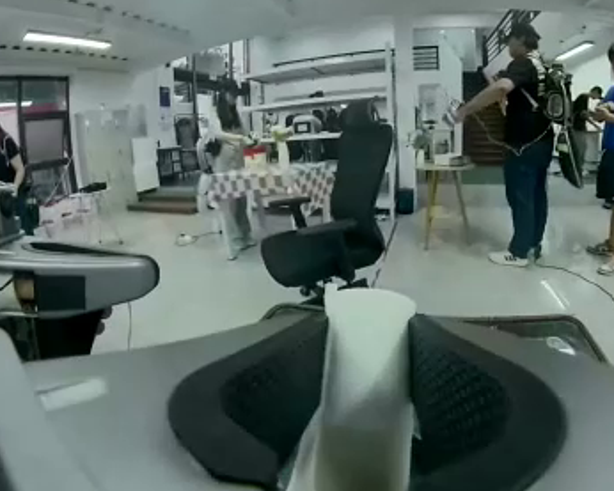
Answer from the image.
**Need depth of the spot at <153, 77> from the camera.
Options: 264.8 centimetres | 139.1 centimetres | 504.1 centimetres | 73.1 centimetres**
504.1 centimetres

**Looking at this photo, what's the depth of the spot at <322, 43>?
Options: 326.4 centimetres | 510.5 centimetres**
510.5 centimetres

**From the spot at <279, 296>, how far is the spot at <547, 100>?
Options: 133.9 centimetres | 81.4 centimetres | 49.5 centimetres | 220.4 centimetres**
220.4 centimetres

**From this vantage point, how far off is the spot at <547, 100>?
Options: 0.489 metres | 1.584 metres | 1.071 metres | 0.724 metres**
1.071 metres

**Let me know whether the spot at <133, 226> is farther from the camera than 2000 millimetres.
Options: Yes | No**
Yes

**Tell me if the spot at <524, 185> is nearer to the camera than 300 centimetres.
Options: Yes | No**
Yes

